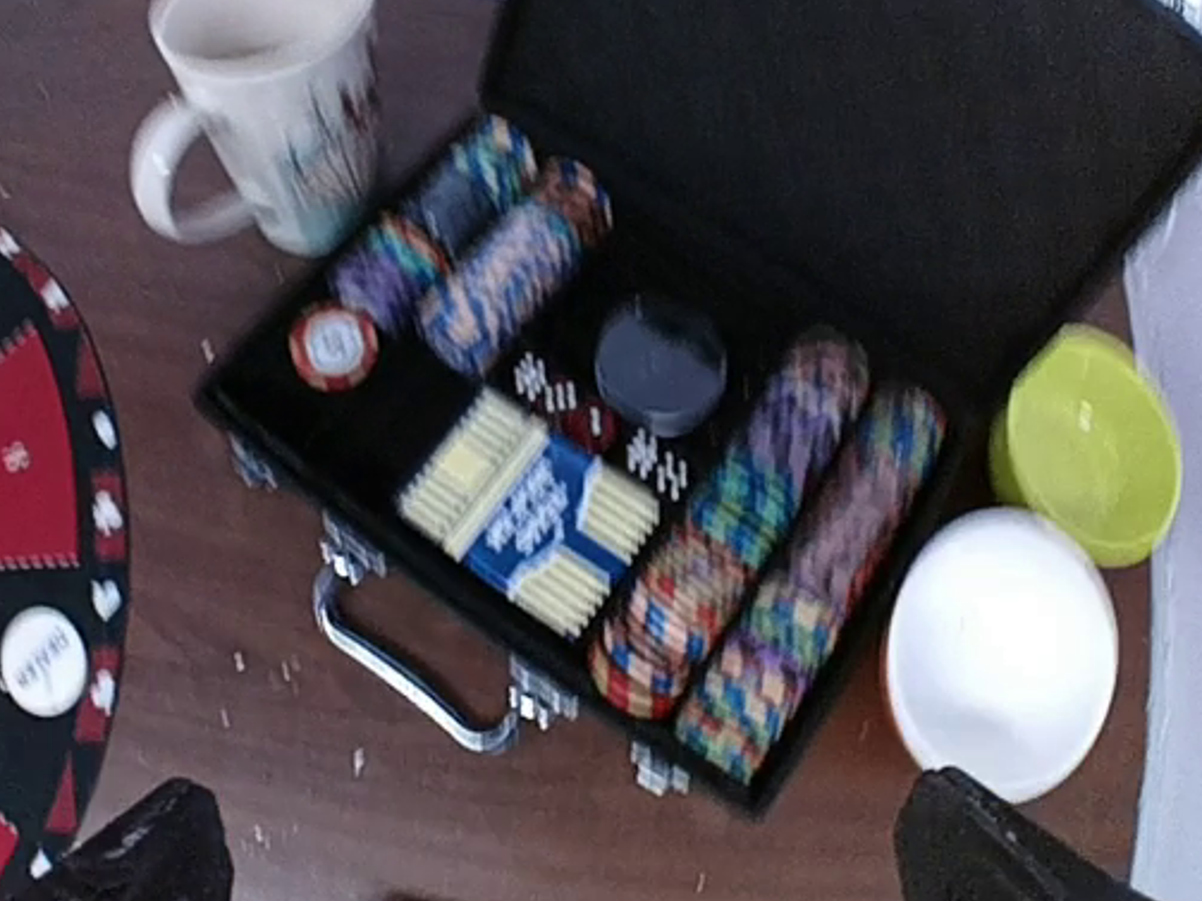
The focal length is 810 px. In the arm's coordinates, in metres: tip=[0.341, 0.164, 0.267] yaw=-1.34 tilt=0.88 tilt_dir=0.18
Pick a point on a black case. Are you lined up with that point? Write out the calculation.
Black case: at (861, 101)
Spot straight below the gripper: (525, 797)
Error right in the picture ≈ 0.136 m
Error up in the picture ≈ 0.254 m
Picture right, in the arm's axes = (cos(yaw), sin(yaw)) = (cos(-1.34), sin(-1.34)) = (0.229, -0.973)
Picture up, in the arm's axes = (-sin(yaw), cos(yaw)) = (0.973, 0.229)
Move = error right * picture right + error up * picture up = 0.136 * (0.229, -0.973) + 0.254 * (0.973, 0.229) = (0.278, -0.074) m
Target = tip + move = (0.341, 0.164) + (0.278, -0.074) = (0.619, 0.090) m
Distance to move = sqrt(0.278^2 + (-0.074)^2) = 0.288 m
Lined up (within 0.02 m)? 0.288 >= 0.02, so no
